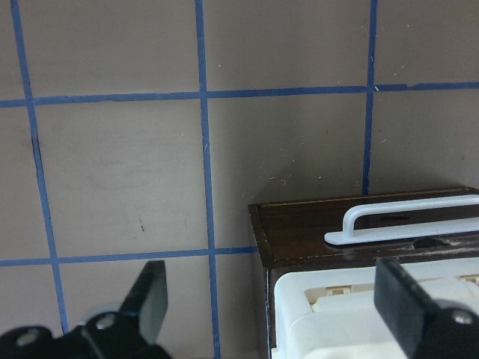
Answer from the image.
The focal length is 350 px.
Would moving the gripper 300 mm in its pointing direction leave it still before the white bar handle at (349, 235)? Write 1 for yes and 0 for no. 0
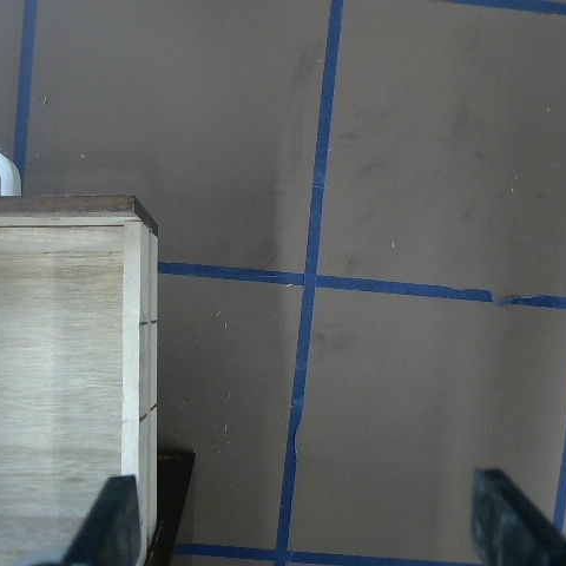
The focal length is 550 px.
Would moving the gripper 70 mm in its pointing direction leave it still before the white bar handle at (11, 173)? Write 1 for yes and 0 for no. 1
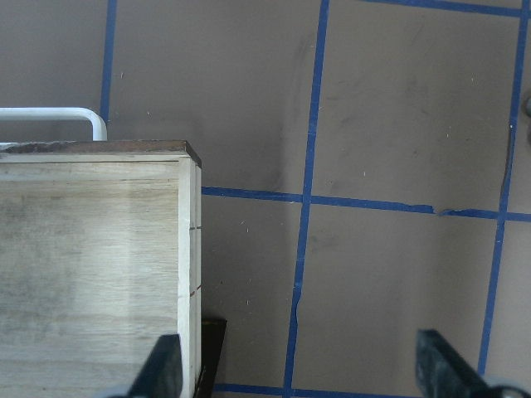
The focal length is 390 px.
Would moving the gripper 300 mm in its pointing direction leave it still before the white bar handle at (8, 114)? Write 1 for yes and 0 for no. 0
